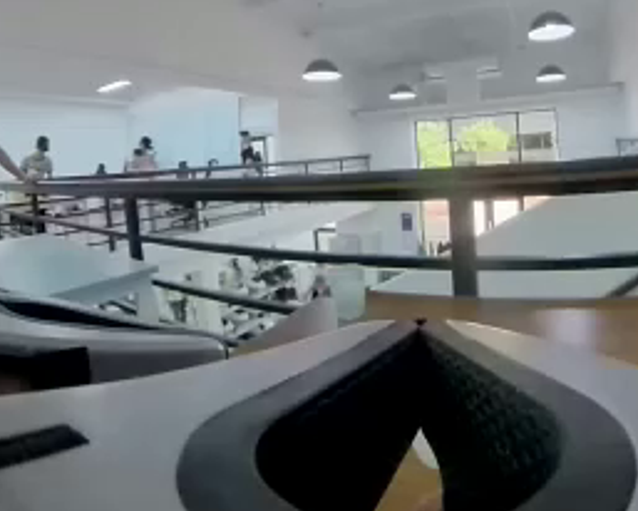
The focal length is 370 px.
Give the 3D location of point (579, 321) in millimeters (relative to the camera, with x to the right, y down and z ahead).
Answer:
(453, 147, 594)

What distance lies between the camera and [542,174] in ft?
2.302

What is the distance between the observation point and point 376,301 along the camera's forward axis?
2.868 ft

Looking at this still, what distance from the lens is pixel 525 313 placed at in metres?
0.671

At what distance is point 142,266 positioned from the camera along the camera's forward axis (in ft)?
4.295

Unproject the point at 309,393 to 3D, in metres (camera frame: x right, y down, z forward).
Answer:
(-0.003, 0.030, 0.086)

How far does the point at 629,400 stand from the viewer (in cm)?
6.1

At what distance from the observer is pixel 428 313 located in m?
0.765

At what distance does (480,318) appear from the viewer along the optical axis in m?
0.698

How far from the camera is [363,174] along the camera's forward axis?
0.949 m

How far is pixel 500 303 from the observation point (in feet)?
2.430

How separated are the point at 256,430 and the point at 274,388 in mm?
12

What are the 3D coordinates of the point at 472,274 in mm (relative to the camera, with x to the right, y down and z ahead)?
(359, 57, 866)
